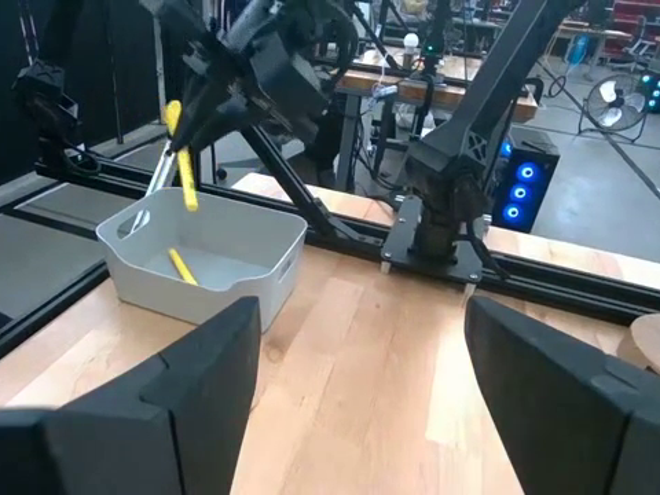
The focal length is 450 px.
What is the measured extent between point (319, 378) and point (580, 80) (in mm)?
5021

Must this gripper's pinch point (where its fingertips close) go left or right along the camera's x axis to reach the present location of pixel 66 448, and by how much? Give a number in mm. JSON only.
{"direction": "left", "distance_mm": 29}

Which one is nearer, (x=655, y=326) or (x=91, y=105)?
(x=655, y=326)

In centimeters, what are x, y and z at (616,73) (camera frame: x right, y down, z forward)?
(274.8, -166.8, 435.9)

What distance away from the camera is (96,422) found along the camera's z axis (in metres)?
0.04

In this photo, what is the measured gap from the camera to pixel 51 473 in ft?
0.12

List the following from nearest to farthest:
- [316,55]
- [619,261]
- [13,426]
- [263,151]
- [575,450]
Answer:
1. [13,426]
2. [575,450]
3. [316,55]
4. [263,151]
5. [619,261]

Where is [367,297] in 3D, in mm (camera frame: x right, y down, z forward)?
(47, 64, 572)

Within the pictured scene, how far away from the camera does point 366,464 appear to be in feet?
1.20

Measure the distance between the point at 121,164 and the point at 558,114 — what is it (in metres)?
4.67

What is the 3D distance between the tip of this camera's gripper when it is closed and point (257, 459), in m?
0.30

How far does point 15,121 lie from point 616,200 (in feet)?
12.79

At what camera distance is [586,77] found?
4.42m

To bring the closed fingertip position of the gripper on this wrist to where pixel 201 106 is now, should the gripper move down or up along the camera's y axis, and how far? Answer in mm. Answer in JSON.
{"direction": "up", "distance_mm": 139}

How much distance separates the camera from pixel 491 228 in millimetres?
788

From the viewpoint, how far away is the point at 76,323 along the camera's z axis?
46.3cm

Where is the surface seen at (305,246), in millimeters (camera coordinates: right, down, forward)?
(-36, -1, 664)

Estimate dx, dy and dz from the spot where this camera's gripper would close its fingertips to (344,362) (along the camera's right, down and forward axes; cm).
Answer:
(0.9, 10.2, 35.9)

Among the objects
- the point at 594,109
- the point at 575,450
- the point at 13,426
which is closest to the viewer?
the point at 13,426

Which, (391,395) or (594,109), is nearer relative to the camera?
(391,395)

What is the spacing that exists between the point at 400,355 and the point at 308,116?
27.1 centimetres

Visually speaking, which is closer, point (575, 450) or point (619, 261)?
point (575, 450)

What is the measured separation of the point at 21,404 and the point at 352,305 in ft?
1.15

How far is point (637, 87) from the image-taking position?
4384 millimetres

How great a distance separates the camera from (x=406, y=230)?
25.60 inches

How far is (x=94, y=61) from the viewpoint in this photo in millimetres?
2888

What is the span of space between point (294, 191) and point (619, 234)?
9.053ft
